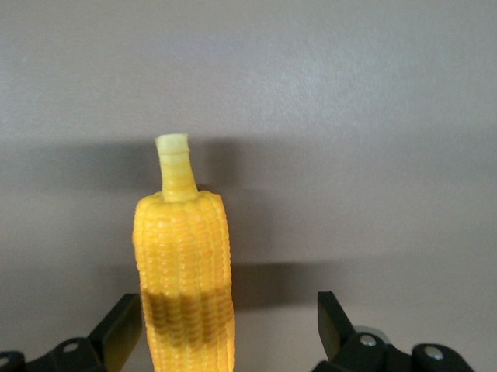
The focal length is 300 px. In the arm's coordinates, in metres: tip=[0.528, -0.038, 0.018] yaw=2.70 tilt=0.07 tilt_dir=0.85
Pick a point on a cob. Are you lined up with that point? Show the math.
Cob: pixel (185, 279)
Where the gripper would land: (230, 296)
Error right in the image ≈ -0.021 m
Error up in the image ≈ 0.020 m
Image right, in the arm's axes = (cos(yaw), sin(yaw)) = (cos(2.70), sin(2.70)) = (-0.904, 0.427)
Image up, in the arm's axes = (-sin(yaw), cos(yaw)) = (-0.427, -0.904)
Move = error right × image right + error up × image up = -0.021 × (-0.904, 0.427) + 0.020 × (-0.427, -0.904) = (0.010, -0.027) m
Target = tip + move = (0.528, -0.038) + (0.010, -0.027) = (0.538, -0.065) m
Distance to move = √(0.010² + (-0.027)²) = 0.029 m
Lined up (within 0.02 m)? 0.029 ≥ 0.02, so no
